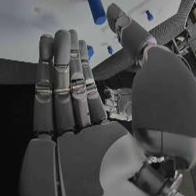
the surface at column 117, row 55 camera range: 0.401 meters
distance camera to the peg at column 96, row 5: 0.094 meters
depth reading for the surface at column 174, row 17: 0.254 meters
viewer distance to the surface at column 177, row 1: 0.170 meters
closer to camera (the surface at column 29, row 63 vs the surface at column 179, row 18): the surface at column 29, row 63
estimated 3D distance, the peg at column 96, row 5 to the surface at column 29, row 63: 0.207 meters
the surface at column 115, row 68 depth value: 0.605 meters
